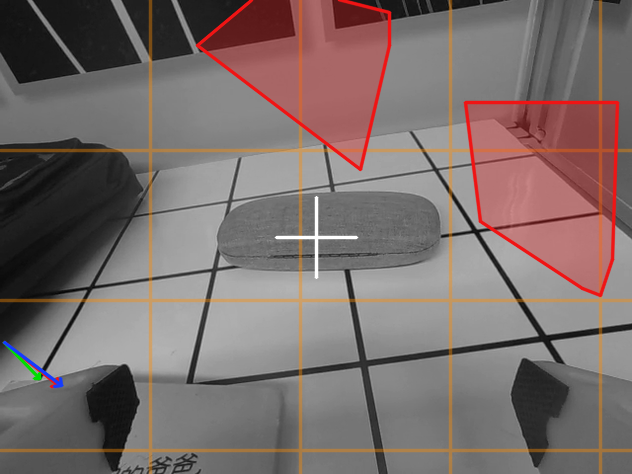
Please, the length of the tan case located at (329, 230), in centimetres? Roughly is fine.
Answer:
About 16 cm
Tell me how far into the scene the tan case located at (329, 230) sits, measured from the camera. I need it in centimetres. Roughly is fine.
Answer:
About 27 cm
